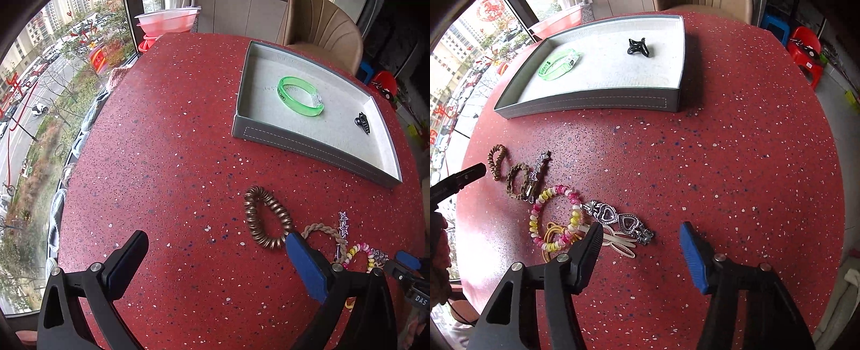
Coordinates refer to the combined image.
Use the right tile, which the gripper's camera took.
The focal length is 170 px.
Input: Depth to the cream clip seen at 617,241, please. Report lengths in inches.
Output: 5.4
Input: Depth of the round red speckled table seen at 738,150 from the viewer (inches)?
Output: 5.5
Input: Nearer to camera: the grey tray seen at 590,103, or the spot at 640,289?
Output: spot at 640,289
